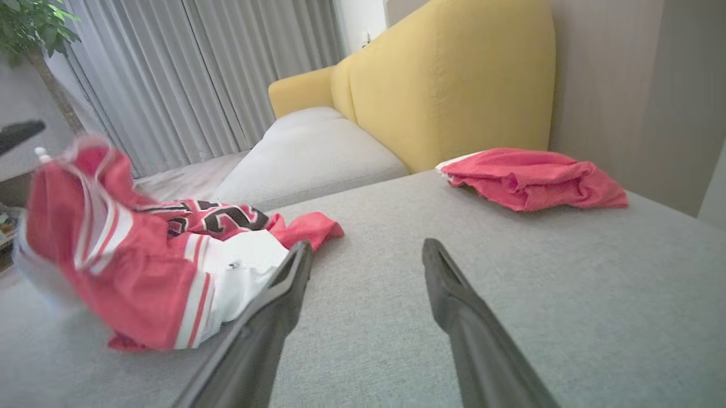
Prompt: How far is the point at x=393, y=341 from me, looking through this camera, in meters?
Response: The camera is 0.206 m from the point at x=393, y=341.

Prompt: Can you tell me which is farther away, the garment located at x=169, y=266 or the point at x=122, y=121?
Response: The more distant is the point at x=122, y=121.

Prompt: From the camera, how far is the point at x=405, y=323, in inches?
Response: Roughly 8.5 in.

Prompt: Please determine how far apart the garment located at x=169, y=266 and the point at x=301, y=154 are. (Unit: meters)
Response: I'd say 0.717 m.

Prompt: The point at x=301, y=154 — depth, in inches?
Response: It's roughly 34.9 in from the lens.

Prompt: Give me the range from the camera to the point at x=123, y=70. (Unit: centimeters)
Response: 300.8 cm from the camera.

